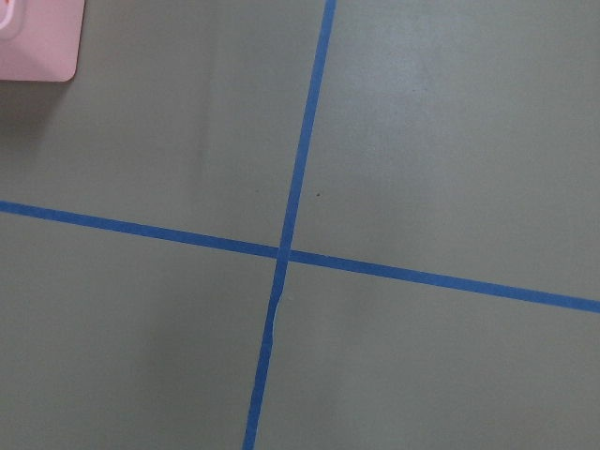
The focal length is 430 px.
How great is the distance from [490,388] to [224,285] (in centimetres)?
24.0

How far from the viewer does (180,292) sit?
1.238 ft

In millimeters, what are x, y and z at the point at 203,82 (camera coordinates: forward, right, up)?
(401, -90, 131)

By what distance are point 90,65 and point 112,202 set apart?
0.439 feet

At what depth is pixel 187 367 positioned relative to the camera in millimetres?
369

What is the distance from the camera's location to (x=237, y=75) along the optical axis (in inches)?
15.79

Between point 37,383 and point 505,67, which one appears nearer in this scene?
point 37,383

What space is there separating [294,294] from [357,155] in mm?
136

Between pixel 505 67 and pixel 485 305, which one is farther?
pixel 505 67

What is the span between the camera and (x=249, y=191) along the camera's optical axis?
0.387 metres

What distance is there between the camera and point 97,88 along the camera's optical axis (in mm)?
404

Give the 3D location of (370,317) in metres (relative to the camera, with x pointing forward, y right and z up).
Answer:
(0.371, 0.059, -0.080)

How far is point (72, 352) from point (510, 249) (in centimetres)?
38.8

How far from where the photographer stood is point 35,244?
387mm

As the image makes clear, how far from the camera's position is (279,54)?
1.320 ft

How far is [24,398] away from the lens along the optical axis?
37.0 cm

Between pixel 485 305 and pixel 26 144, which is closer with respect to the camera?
pixel 485 305

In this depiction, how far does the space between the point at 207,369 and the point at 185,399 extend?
0.031 m

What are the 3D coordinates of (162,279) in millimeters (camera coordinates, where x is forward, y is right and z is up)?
(379, -121, -49)

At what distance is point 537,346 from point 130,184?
380 mm

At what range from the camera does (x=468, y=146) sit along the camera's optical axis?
0.387 meters
